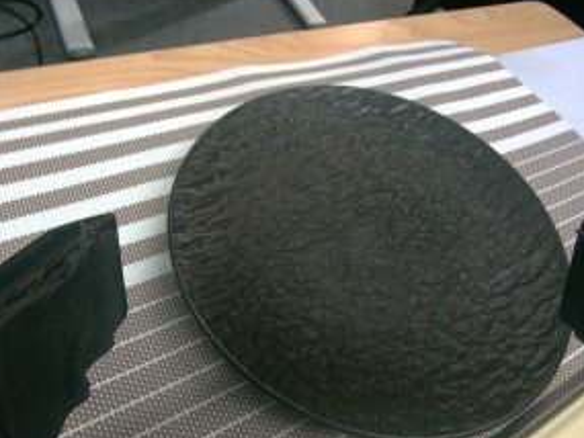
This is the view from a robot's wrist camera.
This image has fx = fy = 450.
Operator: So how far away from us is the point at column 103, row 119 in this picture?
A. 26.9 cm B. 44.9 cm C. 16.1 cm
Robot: A.
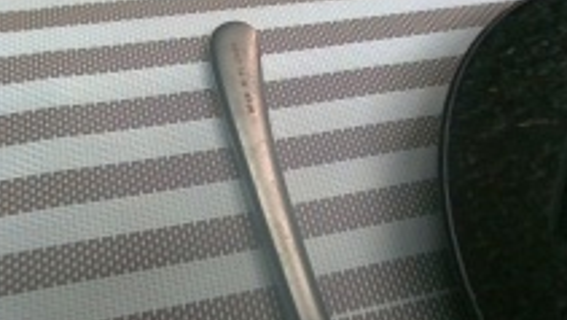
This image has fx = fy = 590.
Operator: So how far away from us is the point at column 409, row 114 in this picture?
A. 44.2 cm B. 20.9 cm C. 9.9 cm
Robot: B.
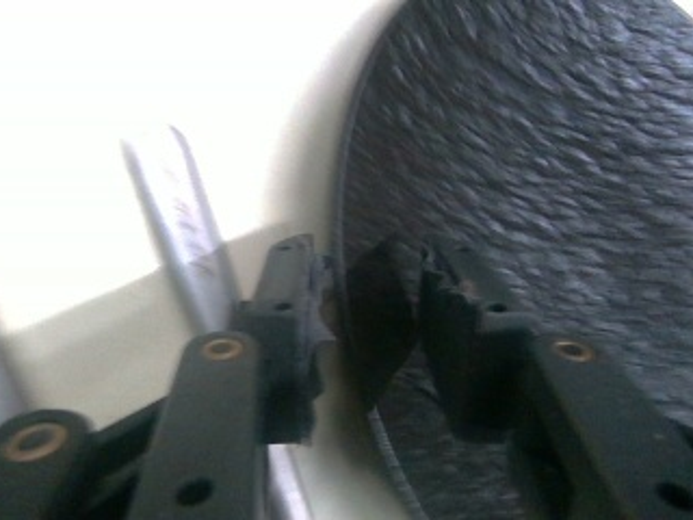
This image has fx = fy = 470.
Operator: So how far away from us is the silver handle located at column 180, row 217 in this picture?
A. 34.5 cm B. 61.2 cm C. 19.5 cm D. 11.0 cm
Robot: D.
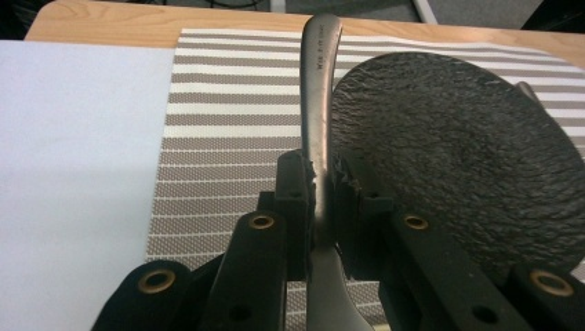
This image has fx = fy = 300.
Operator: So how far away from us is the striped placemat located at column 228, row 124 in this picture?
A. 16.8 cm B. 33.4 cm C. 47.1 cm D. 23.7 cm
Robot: D.
